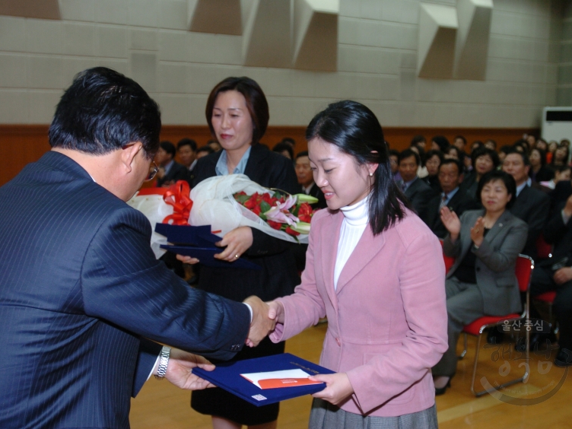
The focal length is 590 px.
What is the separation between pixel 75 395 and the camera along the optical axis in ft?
3.59

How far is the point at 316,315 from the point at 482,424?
6.06ft

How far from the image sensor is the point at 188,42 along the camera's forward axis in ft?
27.2

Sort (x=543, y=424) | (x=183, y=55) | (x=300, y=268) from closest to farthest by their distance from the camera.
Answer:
(x=543, y=424) < (x=300, y=268) < (x=183, y=55)

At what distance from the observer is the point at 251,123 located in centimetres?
236

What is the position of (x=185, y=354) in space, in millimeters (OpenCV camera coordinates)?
(-278, 387, 1631)

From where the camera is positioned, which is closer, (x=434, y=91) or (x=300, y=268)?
(x=300, y=268)

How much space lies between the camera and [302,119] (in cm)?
944

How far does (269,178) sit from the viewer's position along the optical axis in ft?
7.68

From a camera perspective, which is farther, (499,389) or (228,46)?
(228,46)

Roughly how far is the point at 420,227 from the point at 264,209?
2.55ft

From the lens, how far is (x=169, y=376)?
163 centimetres

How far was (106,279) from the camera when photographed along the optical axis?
105 centimetres

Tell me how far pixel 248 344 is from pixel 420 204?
4129 millimetres

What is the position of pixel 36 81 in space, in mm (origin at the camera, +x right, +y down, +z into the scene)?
(-3082, -1642, 7287)

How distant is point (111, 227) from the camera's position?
1057 millimetres

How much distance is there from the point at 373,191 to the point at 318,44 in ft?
26.4

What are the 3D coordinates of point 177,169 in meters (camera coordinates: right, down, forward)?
(-1.24, -0.52, 6.79)

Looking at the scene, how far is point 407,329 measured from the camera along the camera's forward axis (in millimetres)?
1520

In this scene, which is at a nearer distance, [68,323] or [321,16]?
[68,323]

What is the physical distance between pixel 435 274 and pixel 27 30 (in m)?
7.11

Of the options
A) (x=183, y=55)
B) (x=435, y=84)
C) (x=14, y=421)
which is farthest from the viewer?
(x=435, y=84)

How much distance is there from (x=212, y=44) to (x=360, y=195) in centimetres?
738
